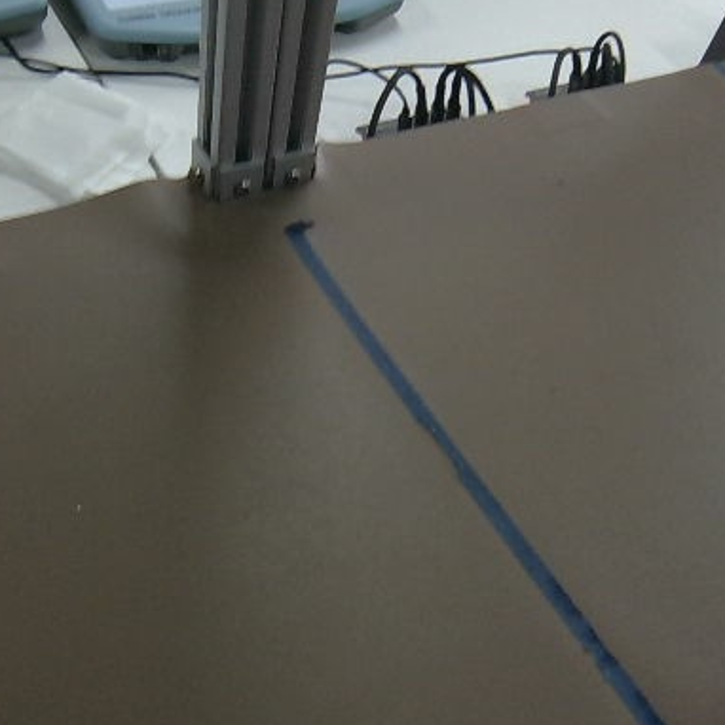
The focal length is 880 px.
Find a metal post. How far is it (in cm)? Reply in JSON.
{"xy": [266, 37], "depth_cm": 42.9}
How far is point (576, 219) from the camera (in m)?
0.542
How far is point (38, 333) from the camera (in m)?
0.434
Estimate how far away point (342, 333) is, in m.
0.462
